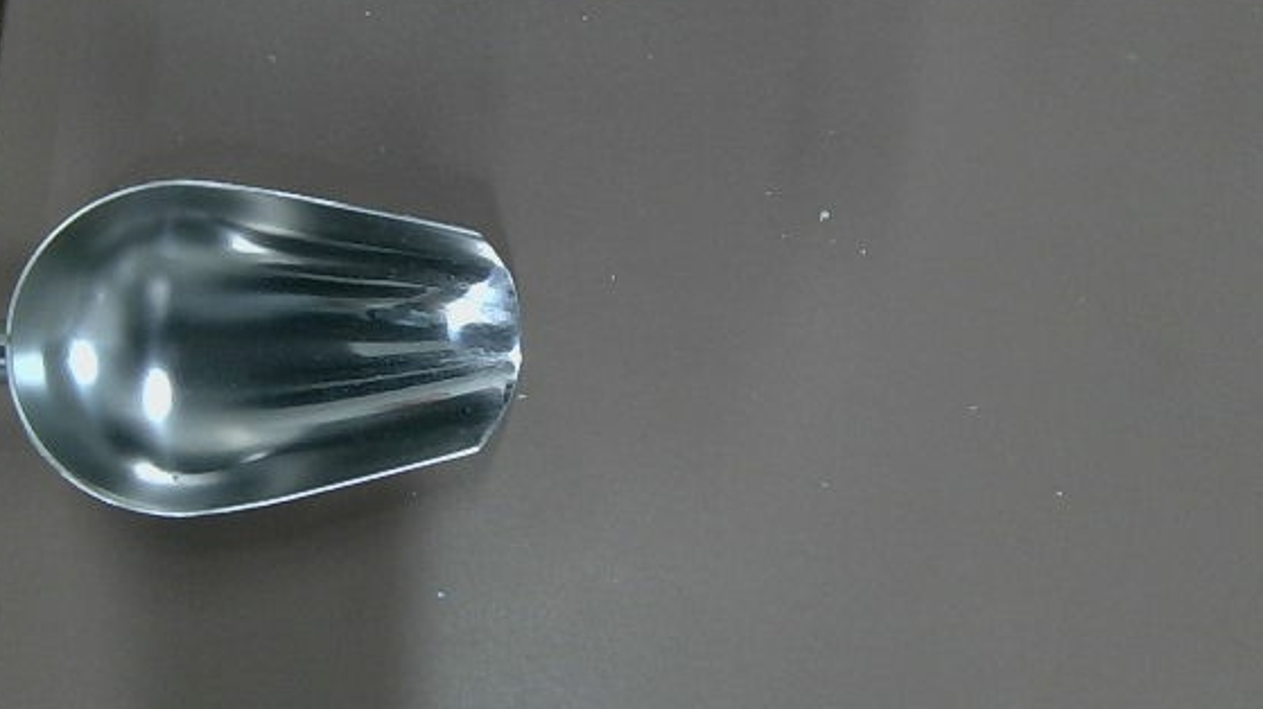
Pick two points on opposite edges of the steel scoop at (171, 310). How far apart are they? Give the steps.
Real span ≈ 10.0 cm
Opposite edges: (171, 181), (171, 513)
Span in the image = 513 - 181 = 332 px
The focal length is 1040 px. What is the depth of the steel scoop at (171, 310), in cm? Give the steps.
Distance from the camera = focal length · real span / span in the image = 1040 · 10.0 / 332 = 31.3 cm
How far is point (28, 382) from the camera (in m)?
0.30
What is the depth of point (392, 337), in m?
0.34
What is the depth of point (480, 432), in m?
0.34
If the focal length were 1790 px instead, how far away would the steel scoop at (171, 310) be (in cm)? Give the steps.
Distance from the camera = focal length · real span / span in the image = 1790 · 10.0 / 332 = 53.9 cm
